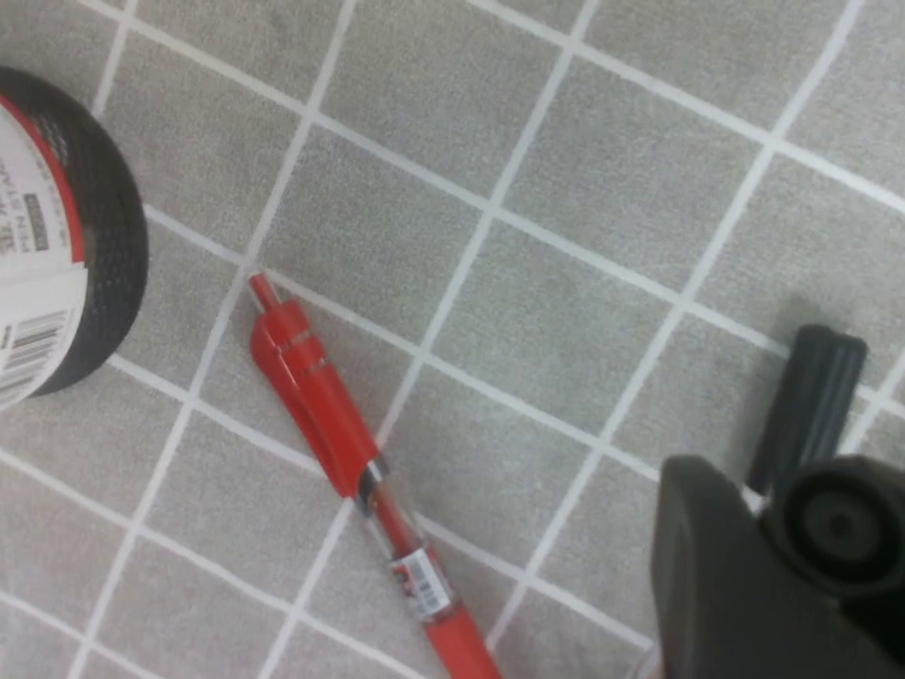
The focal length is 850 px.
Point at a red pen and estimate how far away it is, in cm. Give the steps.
Pixel: (287, 352)
Edge pixels: (342, 496), (388, 470)
Span in pixels = √((388 − 342)² + (496 − 470)²) = 53 px
Physical span ≈ 1.3 cm
Distance from the camera = focal length × physical span / span in pixels = 850 × 1.3 / 53 = 20.8 cm
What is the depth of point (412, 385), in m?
0.212
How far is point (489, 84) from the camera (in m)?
0.195
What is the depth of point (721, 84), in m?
0.187
